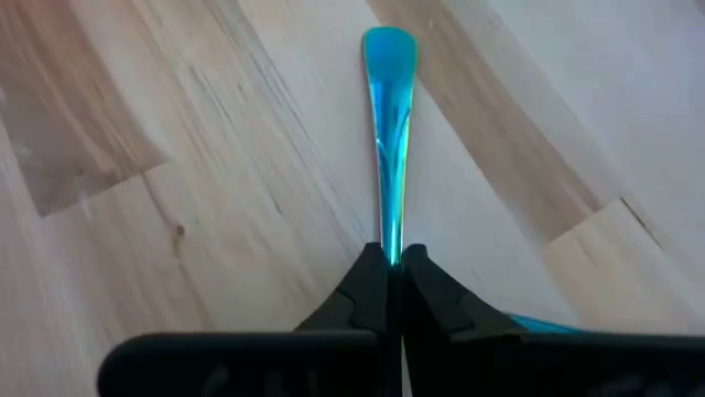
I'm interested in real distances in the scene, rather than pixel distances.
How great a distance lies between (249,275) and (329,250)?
0.021 meters

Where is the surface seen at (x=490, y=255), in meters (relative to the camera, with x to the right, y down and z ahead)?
(0.037, 0.015, 0.097)

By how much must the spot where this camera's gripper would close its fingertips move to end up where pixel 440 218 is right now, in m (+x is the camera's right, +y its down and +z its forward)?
(0.012, -0.013, -0.011)

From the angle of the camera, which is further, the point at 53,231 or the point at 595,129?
the point at 595,129

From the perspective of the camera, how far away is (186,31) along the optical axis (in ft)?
0.332

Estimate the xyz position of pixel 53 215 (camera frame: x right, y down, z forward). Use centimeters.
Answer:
(-7.6, 0.4, 8.8)

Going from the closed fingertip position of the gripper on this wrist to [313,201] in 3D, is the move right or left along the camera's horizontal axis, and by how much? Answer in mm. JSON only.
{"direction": "left", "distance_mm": 22}

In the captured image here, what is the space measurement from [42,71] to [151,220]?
51mm

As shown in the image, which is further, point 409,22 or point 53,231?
point 409,22

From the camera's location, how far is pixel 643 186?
4.19 inches

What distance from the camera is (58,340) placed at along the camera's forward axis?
0.083m

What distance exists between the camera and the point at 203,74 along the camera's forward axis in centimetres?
9.9

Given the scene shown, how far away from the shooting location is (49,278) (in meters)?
0.085

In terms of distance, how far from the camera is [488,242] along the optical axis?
0.098 metres

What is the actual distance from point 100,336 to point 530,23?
150 mm

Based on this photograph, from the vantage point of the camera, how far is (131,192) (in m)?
0.091

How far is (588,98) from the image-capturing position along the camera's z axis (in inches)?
4.35

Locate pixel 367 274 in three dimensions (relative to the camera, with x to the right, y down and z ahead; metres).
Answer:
(0.003, 0.017, 0.082)

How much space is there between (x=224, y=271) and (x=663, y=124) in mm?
139

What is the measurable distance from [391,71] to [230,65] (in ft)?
0.149

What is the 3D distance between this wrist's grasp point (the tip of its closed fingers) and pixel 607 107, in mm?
83

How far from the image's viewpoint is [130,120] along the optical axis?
9.5cm
